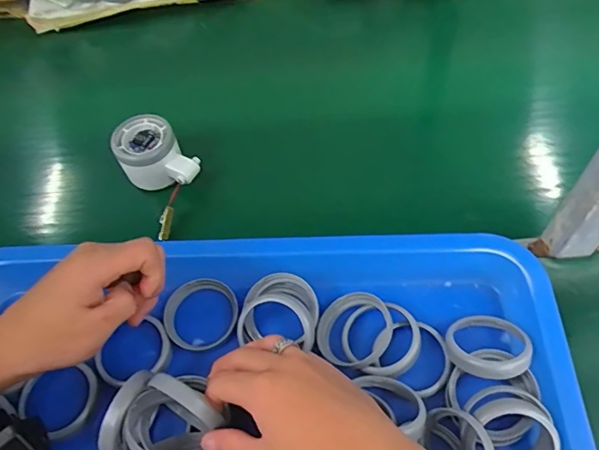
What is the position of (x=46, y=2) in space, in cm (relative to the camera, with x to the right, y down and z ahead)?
(-32.1, -28.3, 64.2)

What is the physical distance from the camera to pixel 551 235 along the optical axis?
418 mm

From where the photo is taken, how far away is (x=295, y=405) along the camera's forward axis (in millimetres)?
274

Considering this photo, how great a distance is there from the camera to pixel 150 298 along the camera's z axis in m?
0.345

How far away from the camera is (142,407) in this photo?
13.19 inches

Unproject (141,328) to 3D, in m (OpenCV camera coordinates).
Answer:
(-0.126, 0.082, 0.402)

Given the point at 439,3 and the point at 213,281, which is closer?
the point at 213,281

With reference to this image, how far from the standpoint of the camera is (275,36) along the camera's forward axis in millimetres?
740

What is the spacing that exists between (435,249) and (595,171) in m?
0.123

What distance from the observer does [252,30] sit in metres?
0.729

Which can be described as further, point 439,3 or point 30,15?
point 439,3

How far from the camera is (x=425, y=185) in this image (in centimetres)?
89.1

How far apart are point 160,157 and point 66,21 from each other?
308mm

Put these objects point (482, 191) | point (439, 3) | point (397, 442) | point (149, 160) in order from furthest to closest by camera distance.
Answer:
point (482, 191) → point (439, 3) → point (149, 160) → point (397, 442)

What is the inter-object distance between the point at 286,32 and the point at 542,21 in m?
0.362

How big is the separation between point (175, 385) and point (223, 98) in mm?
620

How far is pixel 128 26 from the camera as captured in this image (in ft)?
2.198

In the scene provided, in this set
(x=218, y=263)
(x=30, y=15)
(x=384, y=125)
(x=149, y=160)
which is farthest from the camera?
(x=384, y=125)

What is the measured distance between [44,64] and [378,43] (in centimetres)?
48.0

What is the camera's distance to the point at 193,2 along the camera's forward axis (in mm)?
652

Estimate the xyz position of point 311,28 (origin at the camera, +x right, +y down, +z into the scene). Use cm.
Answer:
(1.7, -28.4, 73.0)

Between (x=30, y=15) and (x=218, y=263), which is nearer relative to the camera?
(x=218, y=263)

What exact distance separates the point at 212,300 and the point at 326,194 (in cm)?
45.8
